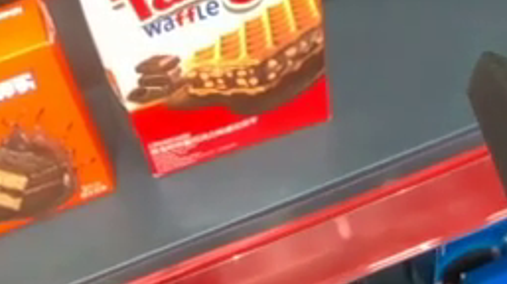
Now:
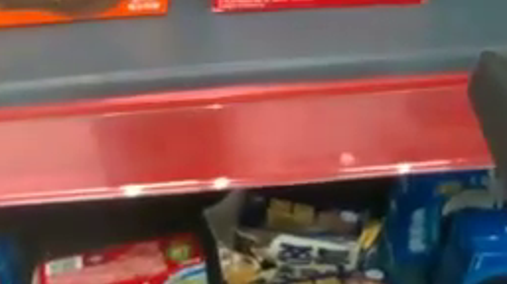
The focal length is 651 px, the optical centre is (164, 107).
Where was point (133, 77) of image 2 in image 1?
[104, 273]
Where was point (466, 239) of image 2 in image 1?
hidden
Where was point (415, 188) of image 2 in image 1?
hidden
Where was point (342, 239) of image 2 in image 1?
hidden
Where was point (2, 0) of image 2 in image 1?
out of view
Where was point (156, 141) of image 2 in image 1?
out of view
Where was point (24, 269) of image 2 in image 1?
out of view
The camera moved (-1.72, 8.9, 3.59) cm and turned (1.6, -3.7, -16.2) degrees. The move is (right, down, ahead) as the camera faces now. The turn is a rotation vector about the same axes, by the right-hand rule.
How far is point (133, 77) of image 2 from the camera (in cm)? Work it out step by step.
In image 1: (104, 273)
Lens distortion: small
With the camera's turn undone = (104, 273) rotated by (-1.6, 3.7, 16.2) degrees = (99, 274)
Disparity in y = 274 - 77 = 197 px
Pixels from centre = 274 - 107 = 167 px
Depth = (focal length * move down - pixels from centre * move ahead) / disparity = (651 * 8.9 - 167 * 3.59) / 197 = (5793.9 - 599.53) / 197 = 5194.37 / 197 = 26.4 cm
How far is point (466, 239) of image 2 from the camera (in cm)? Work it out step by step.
In image 1: hidden, so can't triangulate
Estimated depth ~ 55.5 cm
